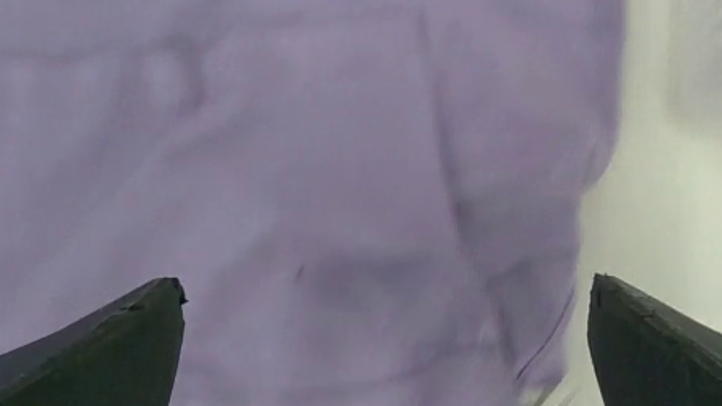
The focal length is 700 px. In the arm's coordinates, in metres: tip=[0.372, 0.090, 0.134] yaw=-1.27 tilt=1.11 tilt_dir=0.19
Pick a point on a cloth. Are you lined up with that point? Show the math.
Cloth: pixel (89, 37)
Going straight down, the gripper lands at: (323, 324)
Offset right in the image ≈ -0.095 m
Offset up in the image ≈ 0.111 m
Image right, in the arm's axes = (cos(yaw), sin(yaw)) = (cos(-1.27), sin(-1.27)) = (0.296, -0.955)
Image up, in the arm's axes = (-sin(yaw), cos(yaw)) = (0.955, 0.296)
Move = offset right * image right + offset up * image up = -0.095 * (0.296, -0.955) + 0.111 * (0.955, 0.296) = (0.078, 0.124) m
New position = tip + move = (0.372, 0.090) + (0.078, 0.124) = (0.450, 0.214) m
Distance to move = sqrt(0.078^2 + 0.124^2) = 0.146 m
Lined up (within 0.02 m)? 0.146 >= 0.02, so no
